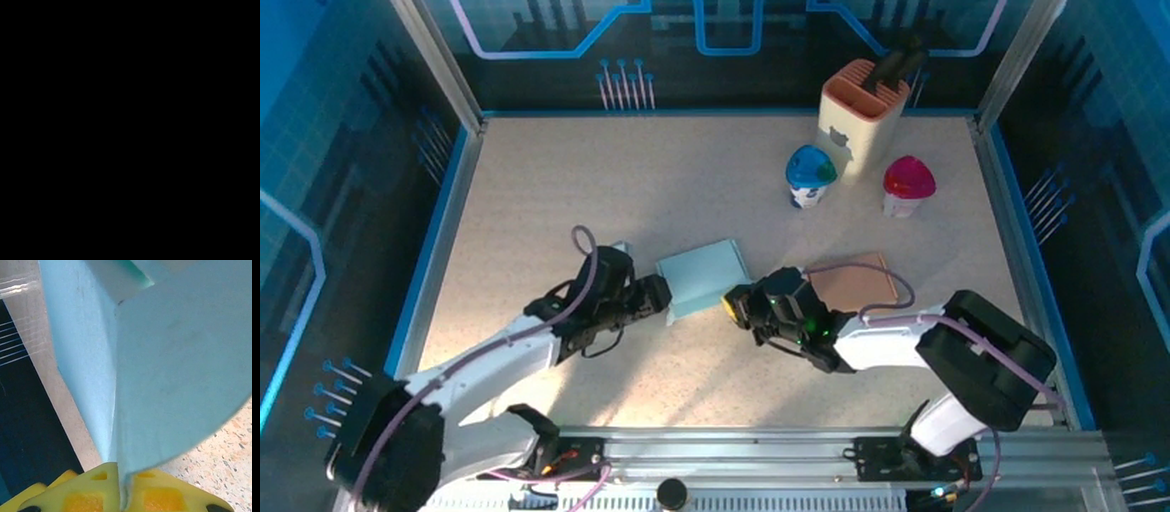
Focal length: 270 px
**Question:** How far is point (139,330) from where the picture was taken?
A) 70 mm
B) 7 mm
C) 15 mm
D) 32 mm
**Answer:** A) 70 mm

**Question:** Identify the one closer to the camera: point (202,379) or point (22,266).
A) point (22,266)
B) point (202,379)
**Answer:** B) point (202,379)

**Question:** Range to point (8,389)?
A) 203 mm
B) 454 mm
C) 303 mm
D) 678 mm
**Answer:** D) 678 mm

**Question:** please estimate depth for point (74,270)
A) 48 mm
B) 94 mm
C) 186 mm
**Answer:** B) 94 mm

**Question:** Is point (201,324) less than 100 mm away from where the picture was taken?
A) No
B) Yes
**Answer:** B) Yes

**Question:** What distance is point (234,350) from the camera at?
A) 353 mm
B) 34 mm
C) 74 mm
D) 162 mm
**Answer:** C) 74 mm

**Question:** Estimate the real-world distance between point (8,389) and point (201,324).
A) 688 mm
B) 2442 mm
C) 1050 mm
D) 1601 mm
**Answer:** A) 688 mm

**Question:** What's the distance between point (74,270) and point (202,379)?
A) 94 mm
B) 231 mm
C) 147 mm
D) 60 mm
**Answer:** D) 60 mm

